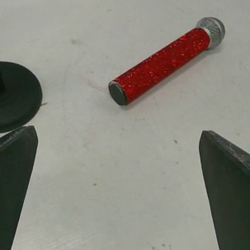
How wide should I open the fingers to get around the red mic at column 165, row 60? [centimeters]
Around 3.9cm.
